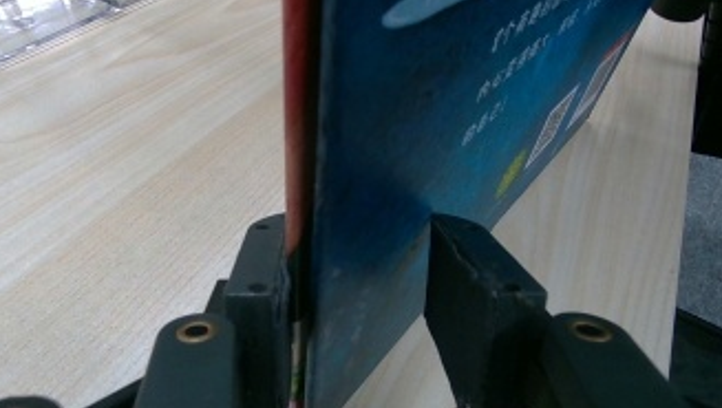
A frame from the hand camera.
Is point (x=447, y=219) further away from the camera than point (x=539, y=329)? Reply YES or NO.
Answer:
YES
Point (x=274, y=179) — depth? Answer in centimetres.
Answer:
Close to 19.3 centimeters.
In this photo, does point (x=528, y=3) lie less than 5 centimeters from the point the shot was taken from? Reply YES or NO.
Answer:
NO
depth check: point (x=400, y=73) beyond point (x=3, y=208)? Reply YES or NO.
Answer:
NO
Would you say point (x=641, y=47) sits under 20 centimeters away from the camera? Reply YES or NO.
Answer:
NO
